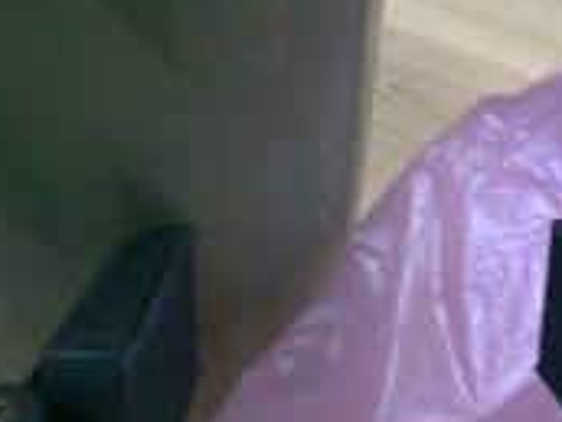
[request] What's the distance from my viewpoint to the spot at <452, 37>?
[reply] 33.0 cm.
[request] What's the distance from my viewpoint to the spot at <423, 139>?
[reply] 28.1 cm.
[request] What's the distance from my viewpoint to the spot at <517, 8>?
[reply] 34.4 cm.
[request] What's the distance from my viewpoint to the spot at <119, 315>?
[reply] 7.6 cm.
